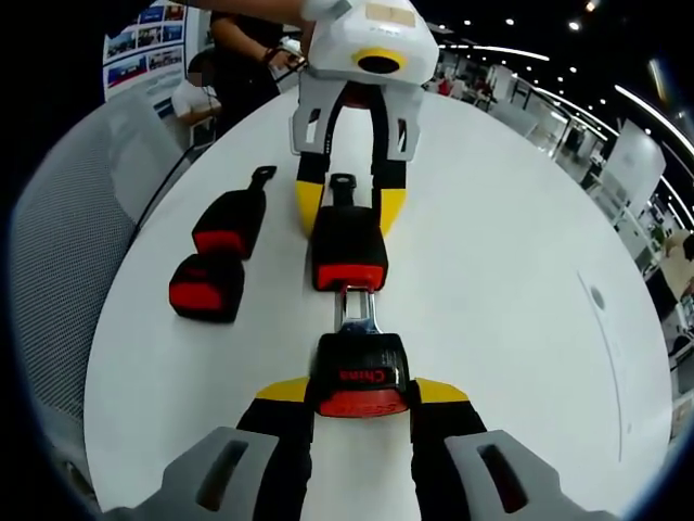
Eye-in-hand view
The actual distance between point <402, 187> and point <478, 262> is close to 10.4 cm.
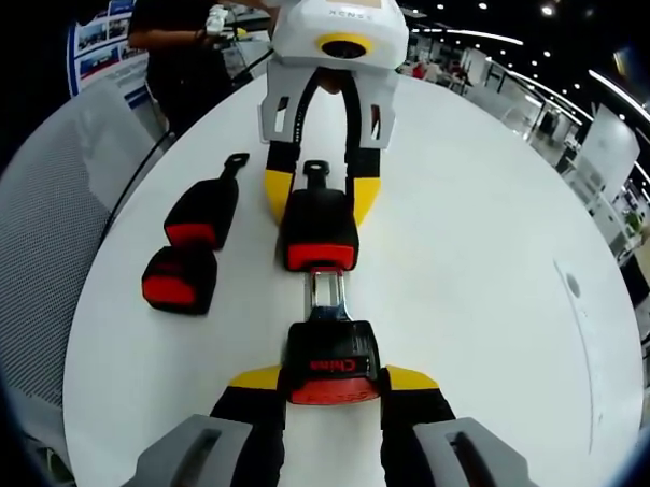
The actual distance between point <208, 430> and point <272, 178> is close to 15.8 cm.
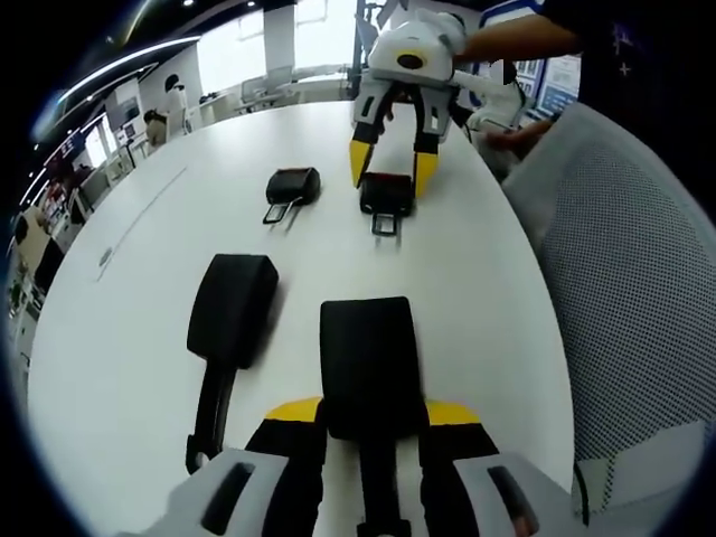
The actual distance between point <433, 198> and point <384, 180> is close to 6.1 cm.
